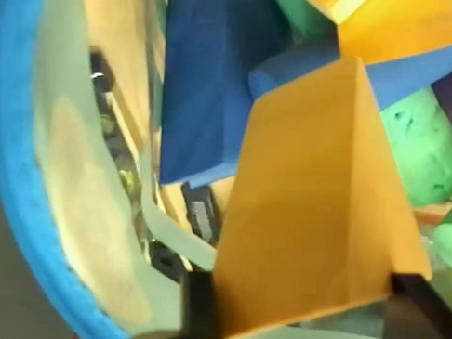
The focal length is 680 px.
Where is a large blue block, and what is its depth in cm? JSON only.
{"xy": [225, 20], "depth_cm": 28.2}
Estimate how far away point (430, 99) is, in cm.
30.3
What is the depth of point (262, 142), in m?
0.203
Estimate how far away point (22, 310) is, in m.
2.345
